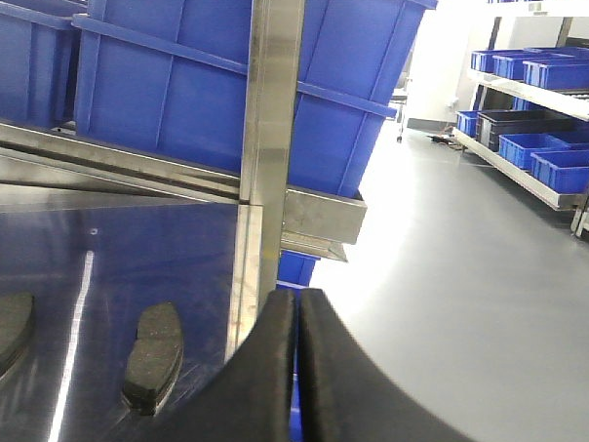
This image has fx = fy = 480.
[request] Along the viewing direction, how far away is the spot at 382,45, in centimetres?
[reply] About 69.9 cm.
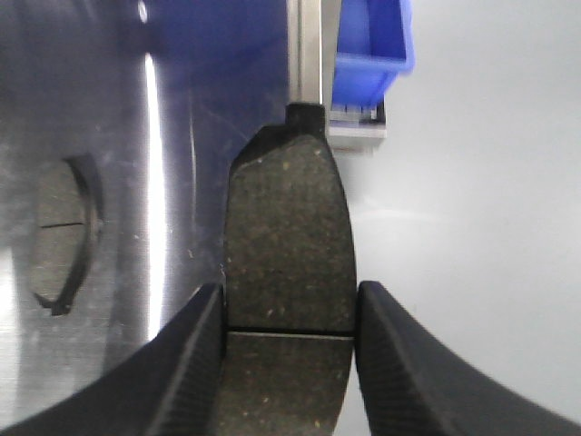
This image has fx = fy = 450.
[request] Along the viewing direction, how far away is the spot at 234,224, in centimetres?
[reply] About 11.7 cm.
